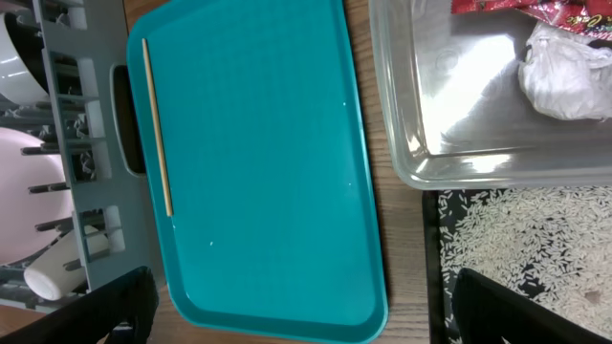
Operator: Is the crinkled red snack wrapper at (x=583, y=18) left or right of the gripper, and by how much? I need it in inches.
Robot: Roughly 6.9 in right for the crinkled red snack wrapper at (x=583, y=18).
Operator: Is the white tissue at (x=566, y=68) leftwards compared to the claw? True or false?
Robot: False.
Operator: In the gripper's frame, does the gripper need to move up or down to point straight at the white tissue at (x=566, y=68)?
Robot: To aim directly at the white tissue at (x=566, y=68), the end effector must shift, in its own frame, up.
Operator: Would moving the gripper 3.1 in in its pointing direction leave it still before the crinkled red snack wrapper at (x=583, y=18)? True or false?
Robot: True.
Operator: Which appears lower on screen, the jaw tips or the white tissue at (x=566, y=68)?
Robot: In the photo, the jaw tips appear lower than the white tissue at (x=566, y=68).
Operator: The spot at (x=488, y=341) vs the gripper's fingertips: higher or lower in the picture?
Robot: In the picture, the spot at (x=488, y=341) appears lower than the gripper's fingertips.
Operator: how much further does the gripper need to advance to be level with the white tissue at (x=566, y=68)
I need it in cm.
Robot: 14.4 cm in the pointing direction.
